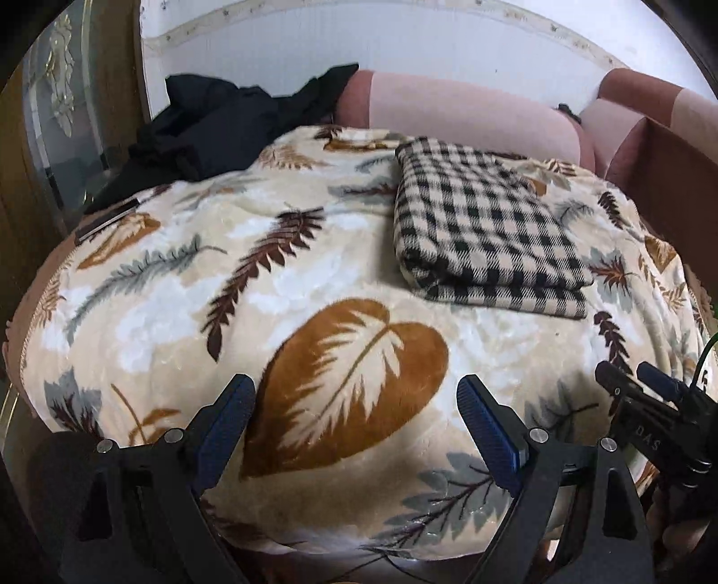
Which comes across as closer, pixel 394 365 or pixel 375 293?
pixel 394 365

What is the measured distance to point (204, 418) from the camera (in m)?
0.07

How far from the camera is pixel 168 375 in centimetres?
17.0

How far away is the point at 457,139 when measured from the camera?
0.59m

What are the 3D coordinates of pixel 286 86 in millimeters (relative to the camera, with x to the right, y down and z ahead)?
(-253, -770, 753)

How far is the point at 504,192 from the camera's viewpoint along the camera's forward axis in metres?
0.27

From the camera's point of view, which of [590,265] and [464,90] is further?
[464,90]

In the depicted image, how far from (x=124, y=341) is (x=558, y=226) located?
1.513ft

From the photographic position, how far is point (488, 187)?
0.28m

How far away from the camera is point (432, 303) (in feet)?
0.75

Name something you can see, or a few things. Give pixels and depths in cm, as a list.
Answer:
- checked garment [484, 224]: 25.5 cm
- leaf-print blanket [314, 278]: 24.6 cm

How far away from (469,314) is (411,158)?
0.24m

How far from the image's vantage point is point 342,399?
0.17 metres

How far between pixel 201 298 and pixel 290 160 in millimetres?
370

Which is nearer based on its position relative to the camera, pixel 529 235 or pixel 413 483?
pixel 413 483

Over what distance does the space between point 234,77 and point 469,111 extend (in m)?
0.85

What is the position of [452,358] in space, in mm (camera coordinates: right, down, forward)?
(69, 41, 191)

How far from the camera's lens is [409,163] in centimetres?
32.1
